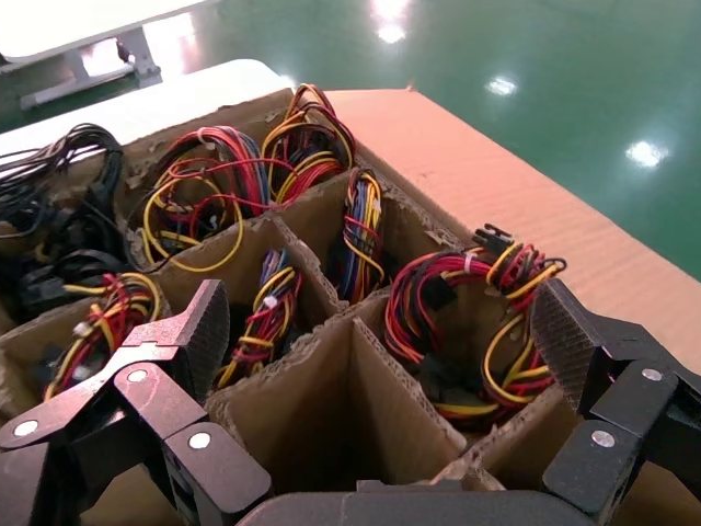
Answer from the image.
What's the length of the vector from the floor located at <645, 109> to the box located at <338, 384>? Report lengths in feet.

7.0 ft.

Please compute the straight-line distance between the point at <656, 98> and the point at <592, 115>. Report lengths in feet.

1.1 ft.

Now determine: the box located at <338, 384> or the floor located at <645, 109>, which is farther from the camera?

The floor.

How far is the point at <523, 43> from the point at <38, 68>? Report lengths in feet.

7.1 ft.

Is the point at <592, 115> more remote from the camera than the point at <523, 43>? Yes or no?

No.

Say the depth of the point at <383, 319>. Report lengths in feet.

0.9 ft.

